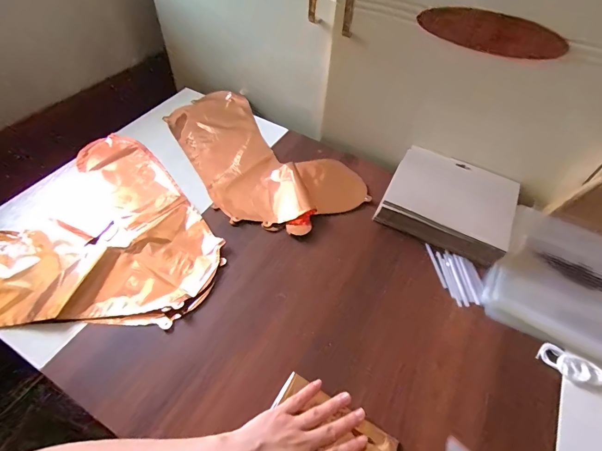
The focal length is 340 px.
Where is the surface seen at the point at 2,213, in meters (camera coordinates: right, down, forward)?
(-0.485, -0.019, 0.552)

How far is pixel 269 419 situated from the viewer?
0.369 m

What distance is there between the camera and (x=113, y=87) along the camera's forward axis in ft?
2.653

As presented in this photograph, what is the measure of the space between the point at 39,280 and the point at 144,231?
14.9 cm

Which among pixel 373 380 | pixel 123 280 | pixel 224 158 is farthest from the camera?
pixel 224 158

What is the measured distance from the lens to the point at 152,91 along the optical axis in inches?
36.36

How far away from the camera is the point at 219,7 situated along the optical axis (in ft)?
3.176

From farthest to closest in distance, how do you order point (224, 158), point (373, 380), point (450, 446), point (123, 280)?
point (224, 158) > point (123, 280) > point (373, 380) > point (450, 446)

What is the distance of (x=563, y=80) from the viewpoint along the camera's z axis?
578mm

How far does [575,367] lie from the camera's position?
436 mm

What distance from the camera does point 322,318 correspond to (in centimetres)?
46.9

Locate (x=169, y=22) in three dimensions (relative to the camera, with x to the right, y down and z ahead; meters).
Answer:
(-0.349, -0.538, 0.902)

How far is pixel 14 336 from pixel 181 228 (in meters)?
0.243

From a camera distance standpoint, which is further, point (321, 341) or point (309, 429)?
point (321, 341)

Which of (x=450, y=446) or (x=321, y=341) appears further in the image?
(x=321, y=341)

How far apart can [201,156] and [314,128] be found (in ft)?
0.771

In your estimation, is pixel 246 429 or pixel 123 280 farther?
pixel 123 280

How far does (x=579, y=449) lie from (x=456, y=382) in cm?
14.2

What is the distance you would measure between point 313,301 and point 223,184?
0.275 m

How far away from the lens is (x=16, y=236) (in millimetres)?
509

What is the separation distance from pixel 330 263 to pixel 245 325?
0.157m

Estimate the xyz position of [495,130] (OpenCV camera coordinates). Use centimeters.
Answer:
(37.4, -18.3, 65.3)

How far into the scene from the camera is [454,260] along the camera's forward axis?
535mm
